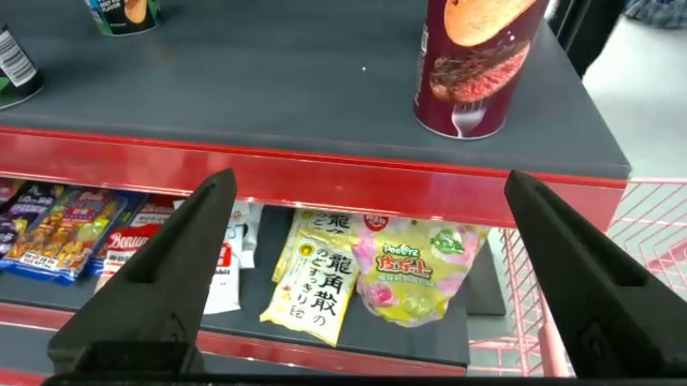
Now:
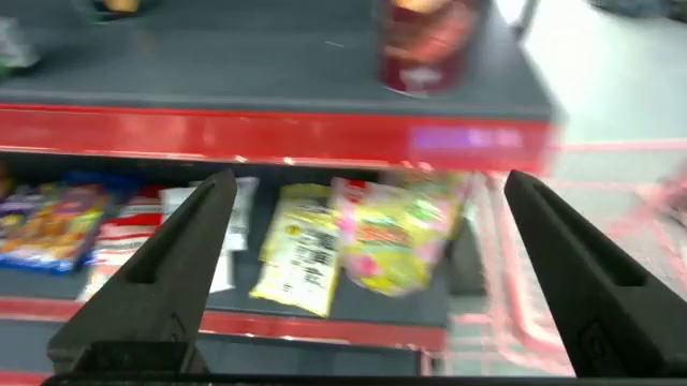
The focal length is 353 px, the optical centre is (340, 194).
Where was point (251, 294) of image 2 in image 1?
[259, 317]
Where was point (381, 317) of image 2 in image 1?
[395, 350]
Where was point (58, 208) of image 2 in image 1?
[67, 213]
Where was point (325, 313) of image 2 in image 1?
[335, 342]
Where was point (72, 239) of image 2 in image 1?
[79, 248]
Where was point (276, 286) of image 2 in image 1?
[285, 310]
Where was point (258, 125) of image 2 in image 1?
[274, 164]
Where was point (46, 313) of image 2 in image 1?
[50, 323]
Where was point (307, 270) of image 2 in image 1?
[319, 295]
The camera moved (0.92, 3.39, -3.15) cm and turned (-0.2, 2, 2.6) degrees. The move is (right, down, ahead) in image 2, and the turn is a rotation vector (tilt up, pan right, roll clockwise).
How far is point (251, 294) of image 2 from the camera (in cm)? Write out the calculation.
In image 1: (259, 317)
Lens distortion: small
Corrected for the turn = (259, 317) rotated by (0.2, -2, -2.6) degrees = (252, 320)
Disparity in y = 320 - 294 = 26 px
Pixels from centre = 320 - 194 = 126 px
Depth = (focal length * move down - pixels from centre * move ahead) / disparity = (353 * 3.39 - 126 * (-3.15)) / 26 = (1196.67 - (-396.9)) / 26 = 1593.57 / 26 = 61.3 cm
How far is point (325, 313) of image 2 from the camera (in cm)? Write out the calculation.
In image 1: (335, 342)
Lens distortion: small
Corrected for the turn = (335, 342) rotated by (0.2, -2, -2.6) degrees = (329, 341)
Disparity in y = 341 - 313 = 28 px
Pixels from centre = 341 - 194 = 147 px
Depth = (focal length * move down - pixels from centre * move ahead) / disparity = (353 * 3.39 - 147 * (-3.15)) / 28 = (1196.67 - (-463.05)) / 28 = 1659.72 / 28 = 59.3 cm
